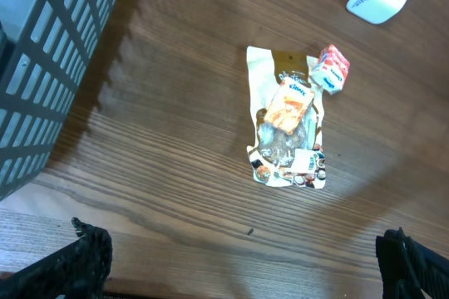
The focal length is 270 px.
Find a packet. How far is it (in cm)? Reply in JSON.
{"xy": [287, 156], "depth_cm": 43.4}
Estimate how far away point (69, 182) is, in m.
0.36
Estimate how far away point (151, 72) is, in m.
0.39
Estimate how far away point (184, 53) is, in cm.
40.5
